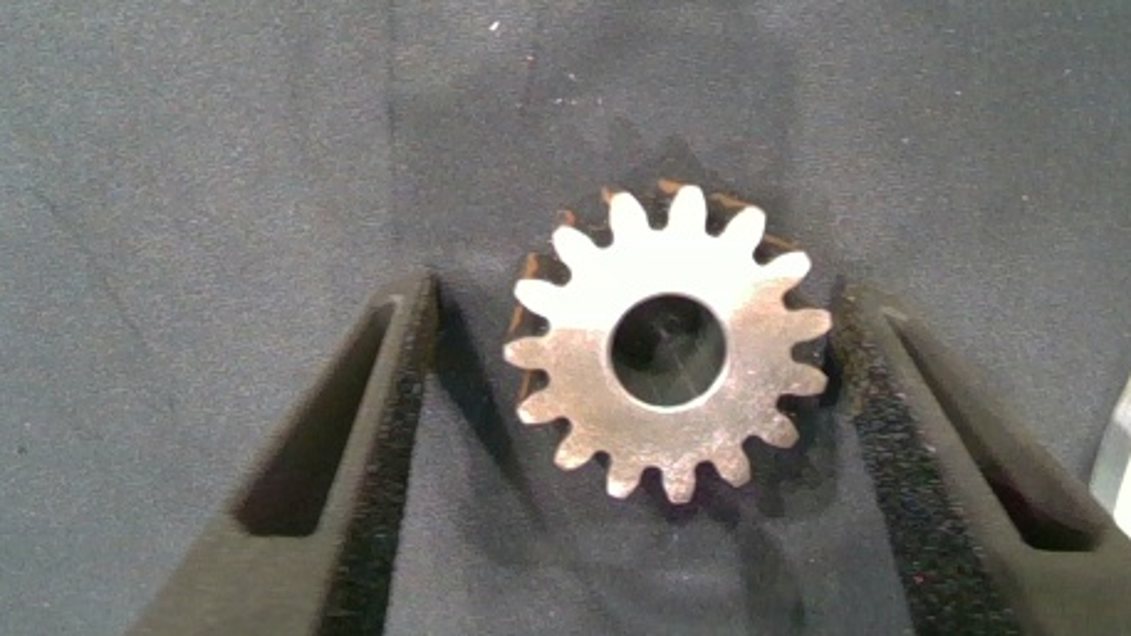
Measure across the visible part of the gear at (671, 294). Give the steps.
Physical span ≈ 4.1 cm
Edges: (657, 470), (680, 186)
Span in pixels = √((680 − 657)² + (470 − 186)²) = 285 px
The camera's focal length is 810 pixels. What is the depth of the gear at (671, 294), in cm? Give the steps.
Distance = focal length × physical span ÷ span in pixels = 810 × 4.1 ÷ 285 = 11.7 cm
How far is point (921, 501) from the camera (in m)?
0.09
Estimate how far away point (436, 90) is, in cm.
12.0
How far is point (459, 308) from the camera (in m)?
0.13
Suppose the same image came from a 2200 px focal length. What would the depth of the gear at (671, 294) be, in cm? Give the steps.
Distance = focal length × physical span ÷ span in pixels = 2200 × 4.1 ÷ 285 = 31.6 cm
